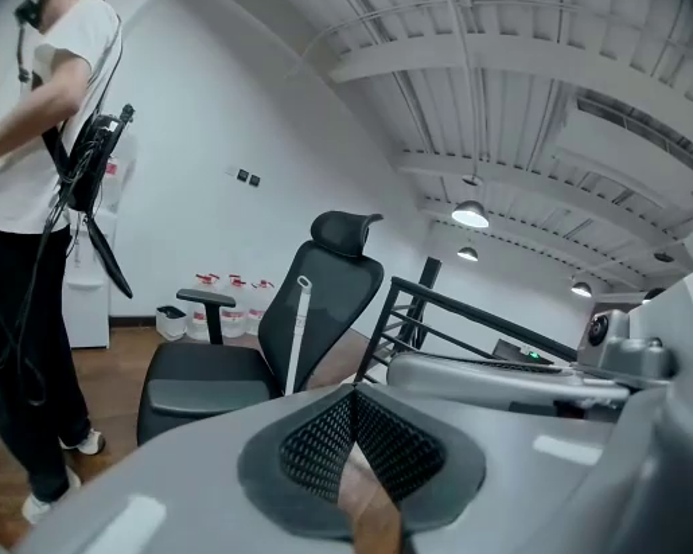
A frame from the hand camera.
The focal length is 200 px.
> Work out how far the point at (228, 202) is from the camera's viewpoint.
~1.44 meters
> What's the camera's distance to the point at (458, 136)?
~2.13 meters
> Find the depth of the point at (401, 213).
~3.74 meters
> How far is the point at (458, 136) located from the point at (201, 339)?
~3.52 meters
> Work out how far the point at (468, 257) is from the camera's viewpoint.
~4.25 meters
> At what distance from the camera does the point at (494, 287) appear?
~4.56 meters
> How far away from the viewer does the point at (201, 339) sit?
~1.36 meters
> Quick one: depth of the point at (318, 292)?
~0.66 meters
